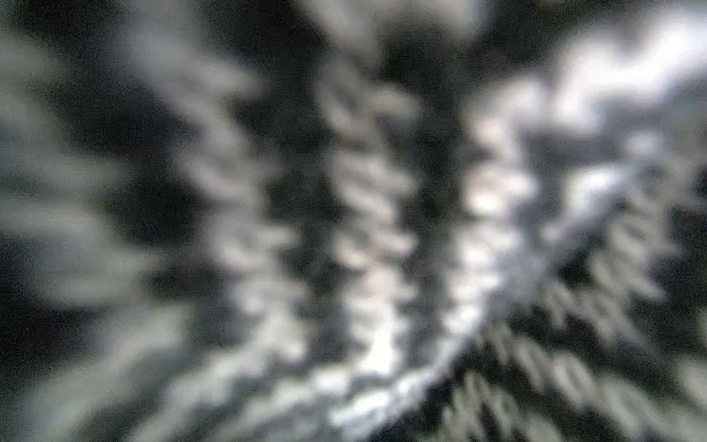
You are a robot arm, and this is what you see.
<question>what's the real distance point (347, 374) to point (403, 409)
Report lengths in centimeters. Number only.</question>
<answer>1.2</answer>
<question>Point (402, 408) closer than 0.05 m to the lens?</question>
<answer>yes</answer>
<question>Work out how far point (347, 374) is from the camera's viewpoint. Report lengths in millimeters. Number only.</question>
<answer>43</answer>
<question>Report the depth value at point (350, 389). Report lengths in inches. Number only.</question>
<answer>1.7</answer>
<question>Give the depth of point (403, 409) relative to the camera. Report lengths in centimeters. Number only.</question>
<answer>3.4</answer>
